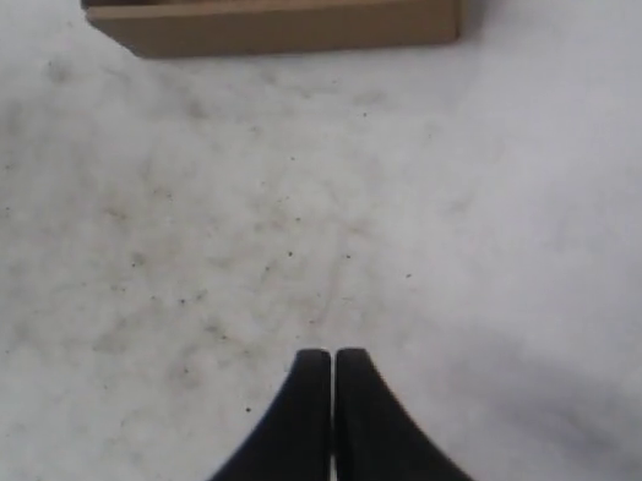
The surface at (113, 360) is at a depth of 26 cm.
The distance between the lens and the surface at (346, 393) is 10 cm.
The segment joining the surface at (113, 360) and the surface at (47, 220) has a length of 7 cm.
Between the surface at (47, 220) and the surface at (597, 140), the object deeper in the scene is the surface at (47, 220).
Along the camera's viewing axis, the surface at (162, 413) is 25 cm out.
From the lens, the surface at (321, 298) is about 24 cm away.
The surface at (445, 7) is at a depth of 22 cm.
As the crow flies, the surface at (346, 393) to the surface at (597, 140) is 18 cm.
